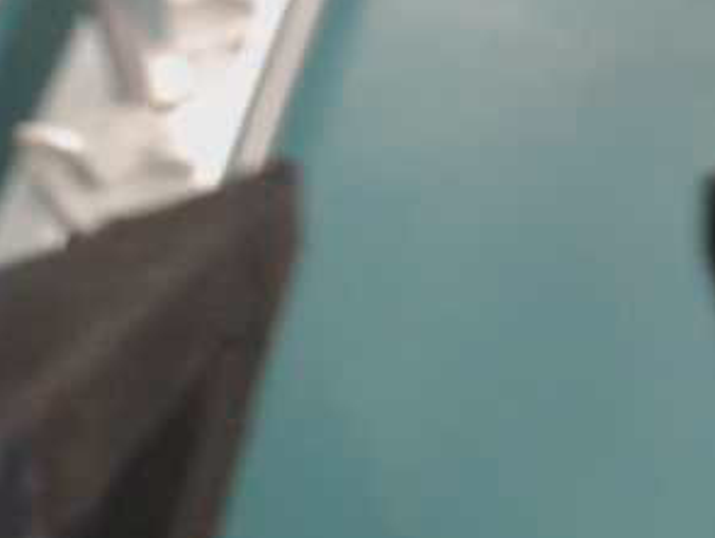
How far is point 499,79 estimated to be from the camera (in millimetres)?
276

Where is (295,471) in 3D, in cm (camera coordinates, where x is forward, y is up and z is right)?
(24.6, -3.1, -1.0)

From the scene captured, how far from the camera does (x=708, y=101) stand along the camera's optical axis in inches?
10.76

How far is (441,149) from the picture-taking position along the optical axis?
270mm

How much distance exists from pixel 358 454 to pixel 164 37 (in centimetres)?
7.1

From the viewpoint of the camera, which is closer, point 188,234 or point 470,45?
point 188,234

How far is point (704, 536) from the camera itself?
0.784 feet

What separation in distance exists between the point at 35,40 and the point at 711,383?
13.4 centimetres

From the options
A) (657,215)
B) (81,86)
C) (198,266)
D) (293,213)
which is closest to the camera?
(198,266)

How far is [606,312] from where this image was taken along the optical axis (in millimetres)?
256

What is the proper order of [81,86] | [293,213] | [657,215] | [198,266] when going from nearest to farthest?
[198,266], [293,213], [81,86], [657,215]

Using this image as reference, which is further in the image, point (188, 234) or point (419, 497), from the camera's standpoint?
point (419, 497)

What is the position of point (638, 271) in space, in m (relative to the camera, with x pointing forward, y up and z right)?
(0.259, -0.001, 0.047)

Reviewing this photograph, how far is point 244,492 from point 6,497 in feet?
0.506

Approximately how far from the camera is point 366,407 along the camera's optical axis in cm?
25.0

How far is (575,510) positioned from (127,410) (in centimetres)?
14.2

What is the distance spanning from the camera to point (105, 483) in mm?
109

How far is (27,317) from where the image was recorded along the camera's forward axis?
11.0cm

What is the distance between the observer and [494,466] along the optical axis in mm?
245

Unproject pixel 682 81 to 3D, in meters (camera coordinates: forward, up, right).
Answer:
(0.275, 0.034, 0.059)

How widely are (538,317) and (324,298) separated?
35 millimetres

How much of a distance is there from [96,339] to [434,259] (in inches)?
6.20

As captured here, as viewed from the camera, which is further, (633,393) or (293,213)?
(633,393)
